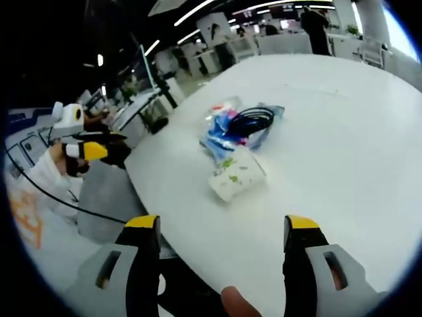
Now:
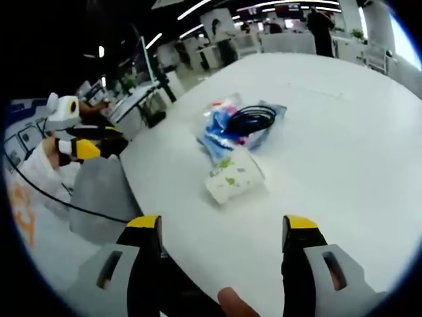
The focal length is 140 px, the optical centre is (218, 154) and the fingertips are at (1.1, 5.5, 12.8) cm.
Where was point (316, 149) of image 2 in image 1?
[314, 146]
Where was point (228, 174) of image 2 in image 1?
[231, 173]
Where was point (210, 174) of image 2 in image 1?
[214, 174]
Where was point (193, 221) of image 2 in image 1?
[199, 220]
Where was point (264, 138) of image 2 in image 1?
[264, 138]
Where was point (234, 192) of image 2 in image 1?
[237, 189]
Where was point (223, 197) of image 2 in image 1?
[227, 194]
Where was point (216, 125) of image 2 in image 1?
[218, 128]
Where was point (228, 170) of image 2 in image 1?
[231, 169]
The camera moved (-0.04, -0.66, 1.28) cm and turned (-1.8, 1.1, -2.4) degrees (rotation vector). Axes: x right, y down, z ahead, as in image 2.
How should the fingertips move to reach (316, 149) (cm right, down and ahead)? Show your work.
In image 1: (314, 146)
Lens distortion: too large to triangulate
Depth ≈ 22.6 cm
Right of the camera ≈ 19.2 cm
Down from the camera ≈ -1.0 cm
From the fingertips = (right, down, depth) − fingertips = (19.2, -1.0, 22.6) − (1.1, 5.5, 12.8) = (18.1, -6.5, 9.8) cm
Would closing now pinch that exact spot? no
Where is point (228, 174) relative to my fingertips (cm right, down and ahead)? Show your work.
In image 1: (231, 173)
Lens distortion: small
With the camera's turn undone = (231, 173) rotated by (1.8, -1.1, 2.4) degrees = (228, 169)
Disparity in y = 169 − 174 = -5 px, too small to triangulate
Depth ≈ 20.0 cm
Right of the camera = (x − centre x) × depth / focal length = (228 − 218) × 20.0 / 140 = 1.4 cm
Down from the camera = (y − centre y) × depth / focal length = (174 − 154) × 20.0 / 140 = 2.9 cm
From the fingertips = (right, down, depth) − fingertips = (1.4, 2.9, 20.0) − (1.1, 5.5, 12.8) = (0.3, -2.6, 7.2) cm
Would closing now pinch that exact spot? no
